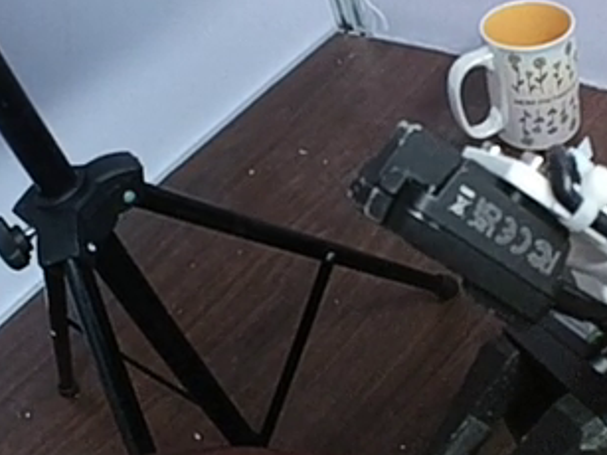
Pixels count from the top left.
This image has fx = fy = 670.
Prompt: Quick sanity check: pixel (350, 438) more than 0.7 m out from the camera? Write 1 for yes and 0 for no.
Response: 0

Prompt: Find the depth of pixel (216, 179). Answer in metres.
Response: approx. 0.729 m

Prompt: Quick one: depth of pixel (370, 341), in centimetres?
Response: approx. 52.0 cm

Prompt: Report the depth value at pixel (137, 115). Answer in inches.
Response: approx. 28.9 in

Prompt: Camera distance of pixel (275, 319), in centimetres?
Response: approx. 56.3 cm

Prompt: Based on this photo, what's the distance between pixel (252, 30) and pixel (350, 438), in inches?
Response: approx. 21.3 in

